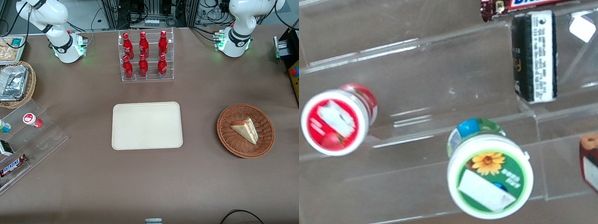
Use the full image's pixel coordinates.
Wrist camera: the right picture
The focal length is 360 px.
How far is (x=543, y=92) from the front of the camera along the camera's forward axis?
1.049 ft

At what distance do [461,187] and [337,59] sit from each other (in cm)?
28.3

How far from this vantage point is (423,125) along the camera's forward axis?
0.439 metres

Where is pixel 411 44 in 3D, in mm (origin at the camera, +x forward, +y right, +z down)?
(443, -46, -83)

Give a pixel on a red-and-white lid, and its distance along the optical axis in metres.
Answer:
[336, 122], 0.285 metres

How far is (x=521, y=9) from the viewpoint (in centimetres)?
40.3

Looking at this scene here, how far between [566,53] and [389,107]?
8.62 inches

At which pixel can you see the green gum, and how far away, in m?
[490, 173], 0.234 m

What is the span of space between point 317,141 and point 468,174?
0.442 ft

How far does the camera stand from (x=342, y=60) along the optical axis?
0.444m

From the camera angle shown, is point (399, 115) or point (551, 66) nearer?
point (551, 66)

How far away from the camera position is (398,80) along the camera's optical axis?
0.447 m

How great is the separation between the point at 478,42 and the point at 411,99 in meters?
0.107

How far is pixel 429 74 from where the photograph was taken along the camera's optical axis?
44.7cm

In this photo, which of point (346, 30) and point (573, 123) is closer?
point (573, 123)

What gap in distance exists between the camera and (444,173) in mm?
323

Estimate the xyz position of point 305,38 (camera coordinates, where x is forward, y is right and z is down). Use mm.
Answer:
(438, -182, -94)

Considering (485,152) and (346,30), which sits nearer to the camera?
(485,152)

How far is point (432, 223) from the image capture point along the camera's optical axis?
1.600 feet
